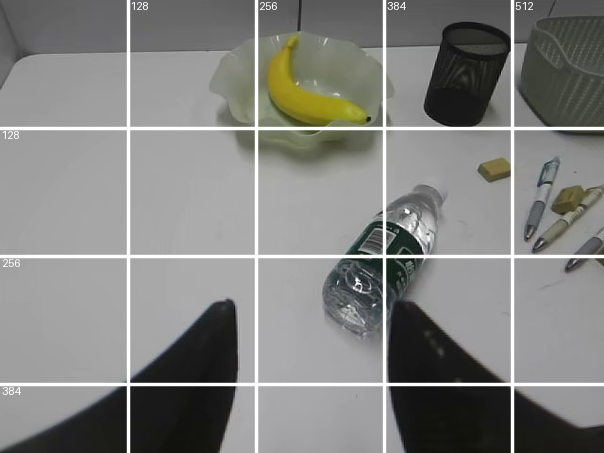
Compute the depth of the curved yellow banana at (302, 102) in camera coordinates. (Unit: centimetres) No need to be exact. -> around 54 cm
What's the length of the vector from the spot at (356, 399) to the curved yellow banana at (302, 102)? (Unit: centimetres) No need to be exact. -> around 33 cm
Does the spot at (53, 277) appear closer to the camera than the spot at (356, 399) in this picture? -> no
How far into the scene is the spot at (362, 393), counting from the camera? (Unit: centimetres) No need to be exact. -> around 35 cm
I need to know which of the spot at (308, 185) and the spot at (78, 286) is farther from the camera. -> the spot at (308, 185)
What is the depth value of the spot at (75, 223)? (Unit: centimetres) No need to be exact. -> around 45 cm
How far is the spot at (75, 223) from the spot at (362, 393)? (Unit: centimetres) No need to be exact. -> around 31 cm
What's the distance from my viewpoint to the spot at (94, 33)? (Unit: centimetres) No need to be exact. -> around 64 cm
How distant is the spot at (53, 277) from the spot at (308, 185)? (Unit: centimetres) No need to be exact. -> around 26 cm
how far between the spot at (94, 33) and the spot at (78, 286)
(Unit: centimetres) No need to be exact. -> around 40 cm
